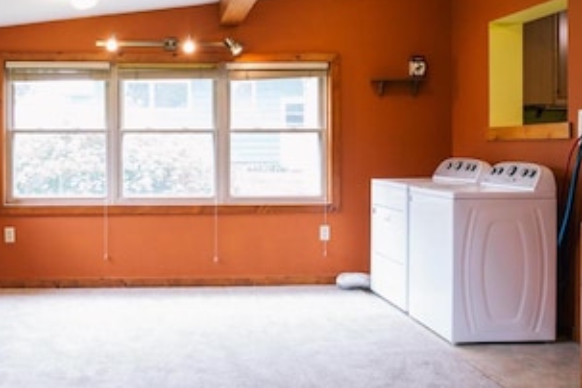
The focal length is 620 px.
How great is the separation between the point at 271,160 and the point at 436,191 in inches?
65.4

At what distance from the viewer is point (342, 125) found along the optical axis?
552 cm

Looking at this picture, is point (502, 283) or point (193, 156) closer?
point (502, 283)

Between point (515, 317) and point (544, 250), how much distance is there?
1.50 ft

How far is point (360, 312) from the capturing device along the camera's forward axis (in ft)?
15.6

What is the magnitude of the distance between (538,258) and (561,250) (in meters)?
0.25

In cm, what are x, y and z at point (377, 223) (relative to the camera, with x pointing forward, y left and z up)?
(522, -66, -23)

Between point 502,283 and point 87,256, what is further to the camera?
point 87,256

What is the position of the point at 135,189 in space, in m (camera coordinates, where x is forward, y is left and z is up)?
(5.22, 1.35, 0.04)

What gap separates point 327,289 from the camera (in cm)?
542

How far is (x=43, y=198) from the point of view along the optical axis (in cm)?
505

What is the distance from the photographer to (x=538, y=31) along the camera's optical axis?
572 centimetres

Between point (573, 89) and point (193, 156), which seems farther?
point (193, 156)

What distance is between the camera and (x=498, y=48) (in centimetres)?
505

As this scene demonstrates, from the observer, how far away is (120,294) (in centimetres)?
494

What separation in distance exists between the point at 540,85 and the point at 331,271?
2.35 metres

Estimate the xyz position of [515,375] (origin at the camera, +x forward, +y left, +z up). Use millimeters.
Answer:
(3633, -1146, -948)

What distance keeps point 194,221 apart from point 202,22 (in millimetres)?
1722

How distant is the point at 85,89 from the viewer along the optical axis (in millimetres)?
5058

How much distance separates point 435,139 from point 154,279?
8.92 feet

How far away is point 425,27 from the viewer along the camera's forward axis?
5588mm
